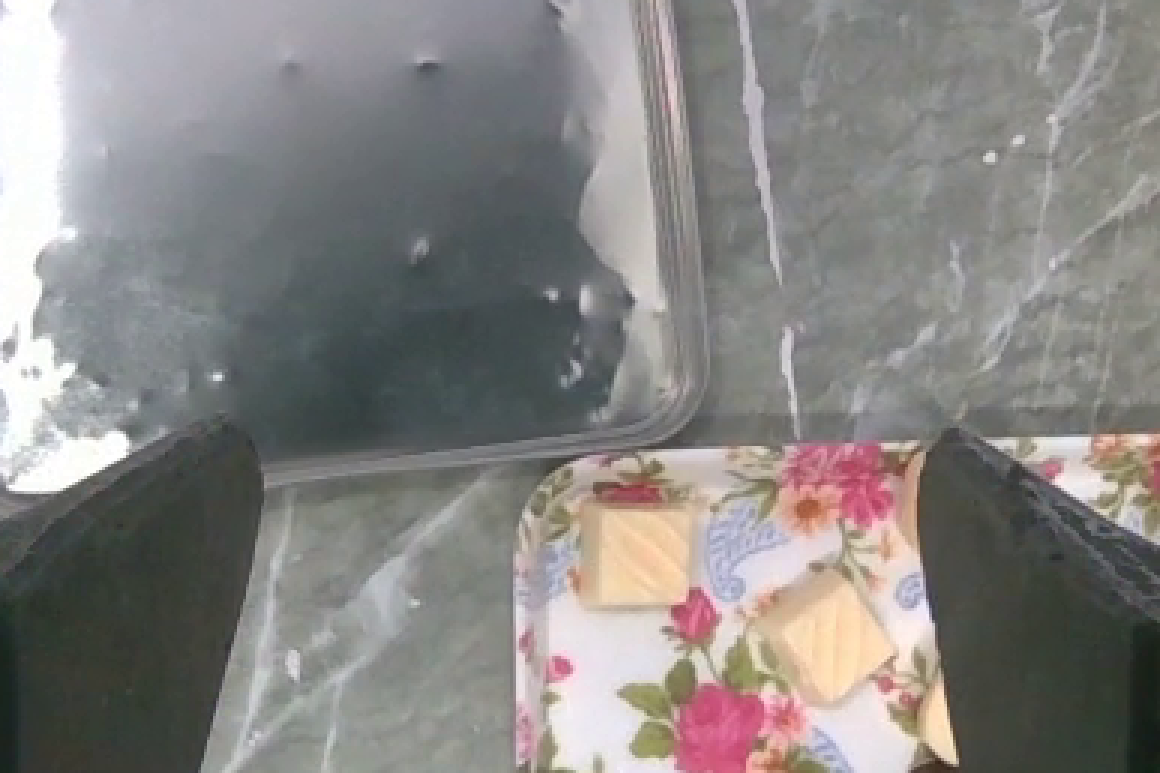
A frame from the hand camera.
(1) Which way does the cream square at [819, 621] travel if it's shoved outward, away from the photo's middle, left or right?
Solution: right
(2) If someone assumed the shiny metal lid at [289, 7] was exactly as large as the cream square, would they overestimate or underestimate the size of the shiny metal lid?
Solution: underestimate
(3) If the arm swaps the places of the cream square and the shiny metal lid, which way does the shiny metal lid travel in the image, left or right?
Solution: right
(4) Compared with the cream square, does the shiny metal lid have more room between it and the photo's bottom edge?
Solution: yes
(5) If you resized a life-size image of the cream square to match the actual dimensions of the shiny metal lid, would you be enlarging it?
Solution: yes
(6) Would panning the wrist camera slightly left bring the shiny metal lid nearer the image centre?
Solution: yes
